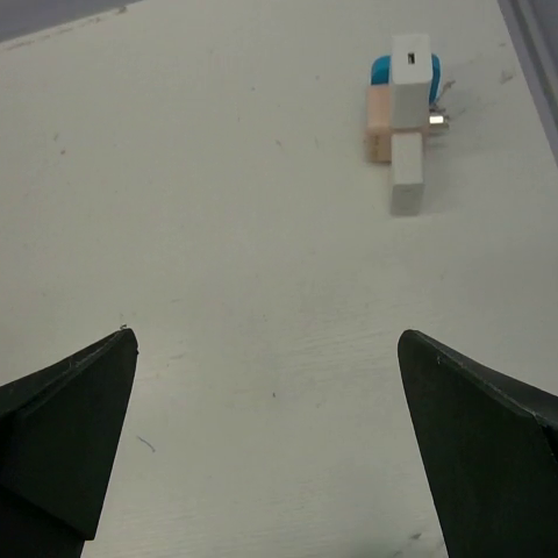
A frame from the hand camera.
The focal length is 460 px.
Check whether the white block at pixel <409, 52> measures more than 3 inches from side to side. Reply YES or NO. NO
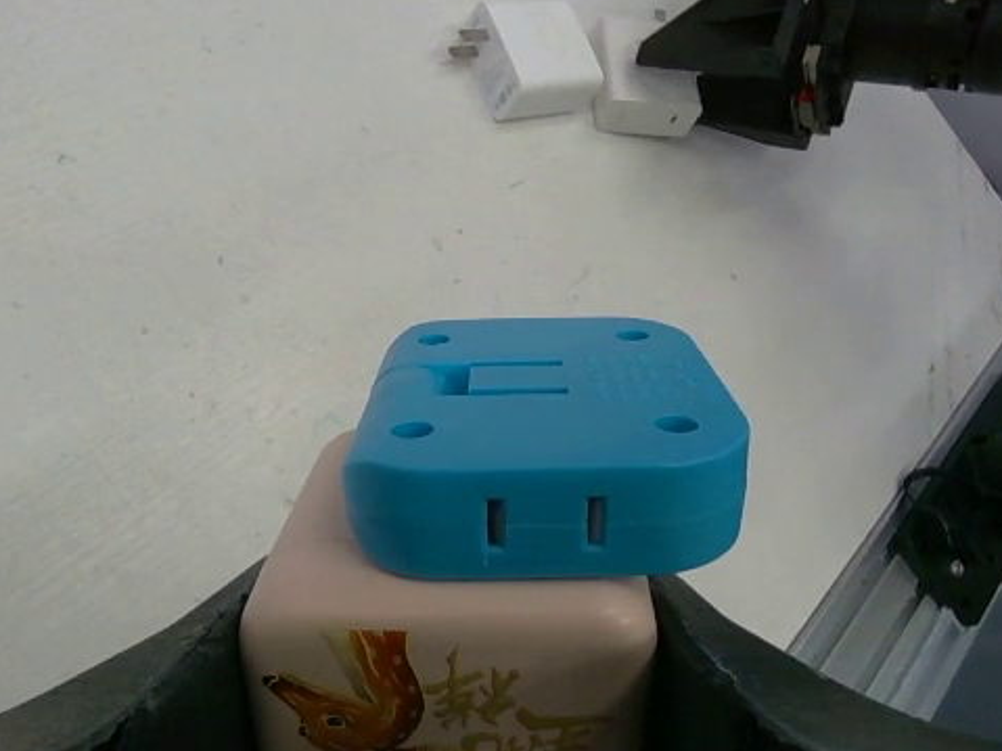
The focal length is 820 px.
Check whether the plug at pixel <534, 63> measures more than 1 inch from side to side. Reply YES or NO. YES
